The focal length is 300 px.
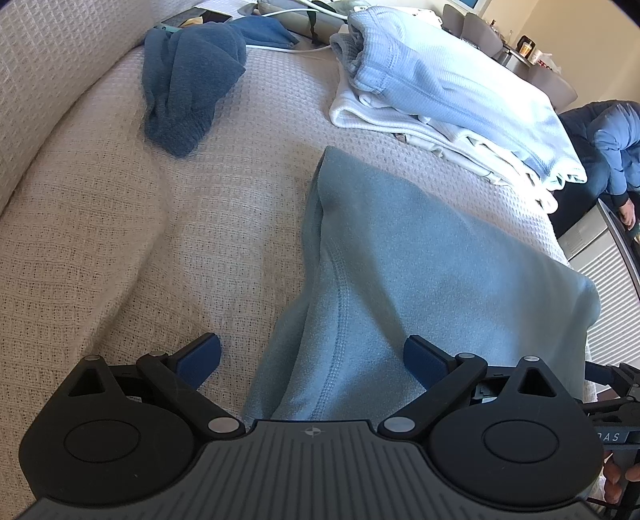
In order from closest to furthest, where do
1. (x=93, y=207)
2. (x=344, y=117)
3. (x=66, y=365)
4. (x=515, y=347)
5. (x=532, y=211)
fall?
(x=66, y=365)
(x=93, y=207)
(x=515, y=347)
(x=344, y=117)
(x=532, y=211)

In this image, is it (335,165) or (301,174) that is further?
(301,174)

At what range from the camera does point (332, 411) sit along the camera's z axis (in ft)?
0.43

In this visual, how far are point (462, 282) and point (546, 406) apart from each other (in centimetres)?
12.7

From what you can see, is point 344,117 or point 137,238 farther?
point 344,117

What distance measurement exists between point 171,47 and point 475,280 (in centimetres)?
31.5

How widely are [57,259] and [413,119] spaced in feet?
0.95

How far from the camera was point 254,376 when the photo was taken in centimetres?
13.6

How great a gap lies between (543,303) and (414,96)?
20.5cm

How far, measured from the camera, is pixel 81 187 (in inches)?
5.16

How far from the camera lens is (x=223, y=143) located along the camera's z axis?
0.20m

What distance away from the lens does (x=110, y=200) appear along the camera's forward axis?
0.14 metres

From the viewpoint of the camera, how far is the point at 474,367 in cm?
8.4

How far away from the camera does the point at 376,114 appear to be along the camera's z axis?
0.796 ft

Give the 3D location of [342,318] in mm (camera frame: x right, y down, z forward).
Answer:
(15, 24, 142)

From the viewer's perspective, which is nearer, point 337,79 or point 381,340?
point 381,340

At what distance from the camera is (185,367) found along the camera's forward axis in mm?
99

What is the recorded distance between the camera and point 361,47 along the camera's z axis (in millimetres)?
221

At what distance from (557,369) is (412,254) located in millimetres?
167

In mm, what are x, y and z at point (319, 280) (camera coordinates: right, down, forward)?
(4, 7, 148)

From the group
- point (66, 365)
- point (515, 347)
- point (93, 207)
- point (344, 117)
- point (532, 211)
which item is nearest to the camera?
point (66, 365)

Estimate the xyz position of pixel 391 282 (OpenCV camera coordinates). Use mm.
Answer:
(44, 8, 159)

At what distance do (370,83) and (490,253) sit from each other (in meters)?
0.17
